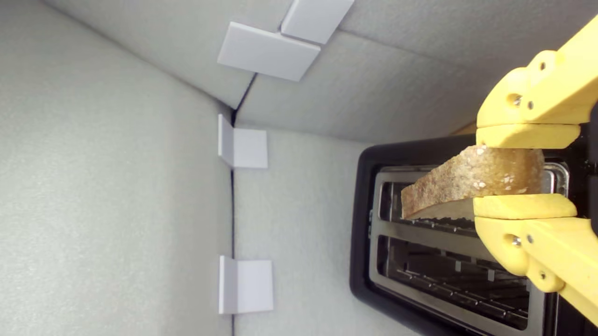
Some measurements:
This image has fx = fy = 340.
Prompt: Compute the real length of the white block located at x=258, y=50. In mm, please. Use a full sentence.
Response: The maximum extent of the white block located at x=258, y=50 is roughly 121 millimeters.

